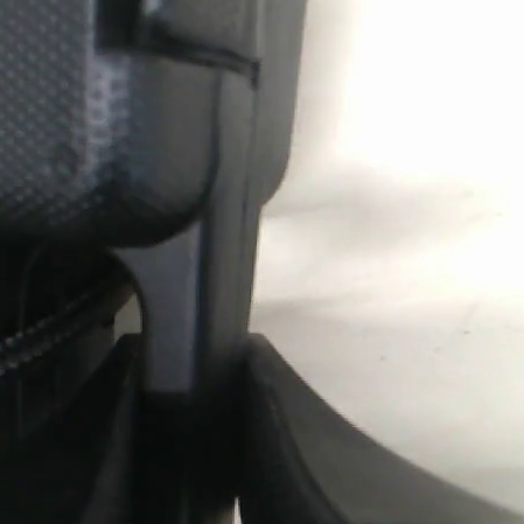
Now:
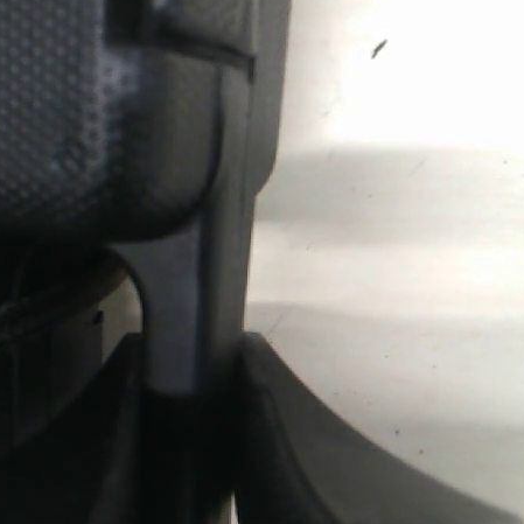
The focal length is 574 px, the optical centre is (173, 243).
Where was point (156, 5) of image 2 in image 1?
moved
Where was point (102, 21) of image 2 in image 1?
moved
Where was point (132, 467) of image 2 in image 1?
on the gripper
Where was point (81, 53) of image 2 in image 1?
moved
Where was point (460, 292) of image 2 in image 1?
out of view
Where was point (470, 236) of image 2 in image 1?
out of view
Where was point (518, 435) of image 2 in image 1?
out of view
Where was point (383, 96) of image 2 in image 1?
out of view
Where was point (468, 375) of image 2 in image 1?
out of view
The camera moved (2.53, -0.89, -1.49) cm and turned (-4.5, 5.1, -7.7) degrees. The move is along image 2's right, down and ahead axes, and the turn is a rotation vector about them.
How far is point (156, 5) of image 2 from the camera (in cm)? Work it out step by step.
Same point in image 1: it moved, so can't triangulate
Estimated depth ≈ 7.1 cm
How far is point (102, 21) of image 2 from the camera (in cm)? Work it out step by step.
Same point in image 1: it moved, so can't triangulate
Estimated depth ≈ 7.0 cm
